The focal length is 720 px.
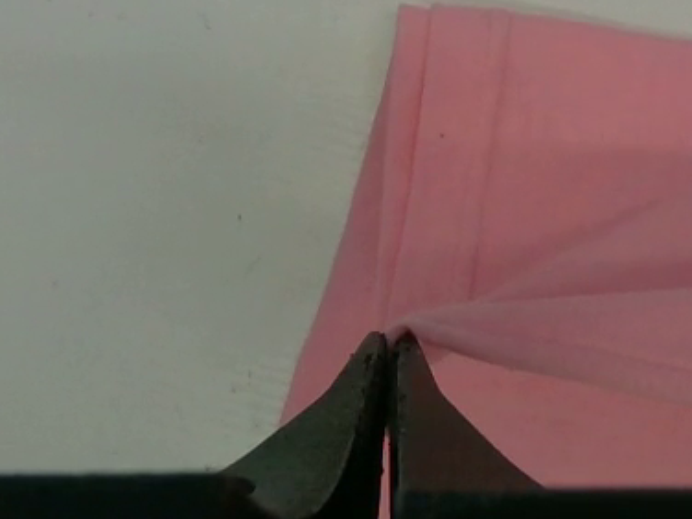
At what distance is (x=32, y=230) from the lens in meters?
0.273

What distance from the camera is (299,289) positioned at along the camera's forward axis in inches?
9.66

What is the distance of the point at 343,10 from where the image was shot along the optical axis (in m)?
0.230

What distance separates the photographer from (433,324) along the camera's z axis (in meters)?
0.216

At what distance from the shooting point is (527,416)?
224 millimetres

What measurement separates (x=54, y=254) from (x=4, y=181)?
3.3 cm

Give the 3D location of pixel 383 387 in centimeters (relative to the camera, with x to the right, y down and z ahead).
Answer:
(0.6, 2.1, 12.0)

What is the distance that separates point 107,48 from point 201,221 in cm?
6.8

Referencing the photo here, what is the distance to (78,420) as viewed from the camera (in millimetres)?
277

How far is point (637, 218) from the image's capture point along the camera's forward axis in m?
0.201

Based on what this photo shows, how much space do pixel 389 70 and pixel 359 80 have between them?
0.010m

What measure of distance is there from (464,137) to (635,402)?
3.82 inches

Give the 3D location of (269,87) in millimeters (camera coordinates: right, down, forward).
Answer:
(-25, -57, 240)

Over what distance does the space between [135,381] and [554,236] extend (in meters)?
0.158

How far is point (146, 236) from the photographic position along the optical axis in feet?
0.852

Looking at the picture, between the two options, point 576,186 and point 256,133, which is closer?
point 576,186

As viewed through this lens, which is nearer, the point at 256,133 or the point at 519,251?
the point at 519,251

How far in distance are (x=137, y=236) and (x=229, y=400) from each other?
0.216 feet

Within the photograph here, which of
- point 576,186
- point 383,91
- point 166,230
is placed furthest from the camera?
point 166,230

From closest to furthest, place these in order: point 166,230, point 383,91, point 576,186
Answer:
point 576,186 → point 383,91 → point 166,230

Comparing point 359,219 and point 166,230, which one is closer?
point 359,219

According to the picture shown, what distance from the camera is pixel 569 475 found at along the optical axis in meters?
0.222

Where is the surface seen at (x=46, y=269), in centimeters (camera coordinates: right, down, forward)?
(-10.8, 0.4, 27.3)
